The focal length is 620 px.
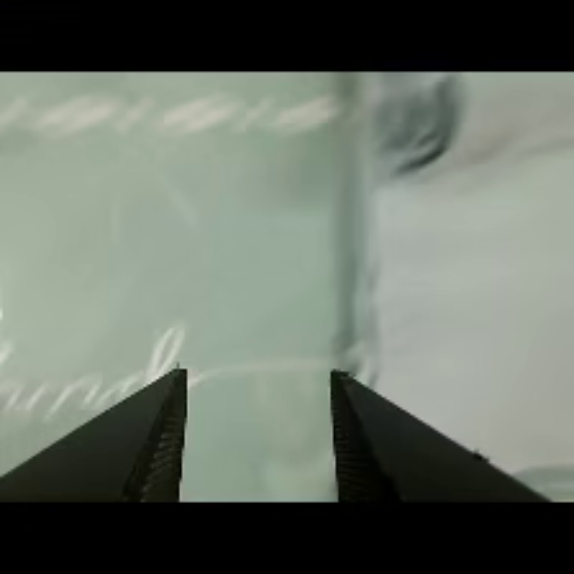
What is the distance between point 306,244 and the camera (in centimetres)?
22.5

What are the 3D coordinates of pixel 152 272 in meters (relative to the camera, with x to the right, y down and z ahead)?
(-0.041, -0.009, 0.220)

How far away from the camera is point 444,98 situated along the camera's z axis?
202 millimetres

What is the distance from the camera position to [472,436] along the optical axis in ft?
1.050

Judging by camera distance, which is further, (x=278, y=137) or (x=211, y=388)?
(x=211, y=388)

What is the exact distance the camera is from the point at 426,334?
10.49 inches

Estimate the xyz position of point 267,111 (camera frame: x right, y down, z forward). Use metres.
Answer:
(0.000, -0.058, 0.192)

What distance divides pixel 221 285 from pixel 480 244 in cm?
10.3

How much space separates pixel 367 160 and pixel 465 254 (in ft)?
0.208

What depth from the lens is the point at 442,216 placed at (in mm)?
230

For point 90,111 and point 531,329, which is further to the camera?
point 531,329

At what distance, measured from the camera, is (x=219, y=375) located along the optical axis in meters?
0.258

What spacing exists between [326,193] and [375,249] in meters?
0.033

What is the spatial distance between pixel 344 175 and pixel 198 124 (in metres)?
0.053

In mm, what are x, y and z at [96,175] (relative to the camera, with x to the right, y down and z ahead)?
(-54, -38, 194)

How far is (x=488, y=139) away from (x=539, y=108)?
0.77 inches

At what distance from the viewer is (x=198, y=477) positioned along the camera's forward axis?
0.980ft

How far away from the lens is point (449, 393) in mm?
294

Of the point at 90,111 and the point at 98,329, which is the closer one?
the point at 90,111

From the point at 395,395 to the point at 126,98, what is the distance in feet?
0.592

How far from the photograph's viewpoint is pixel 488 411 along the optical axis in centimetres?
30.9
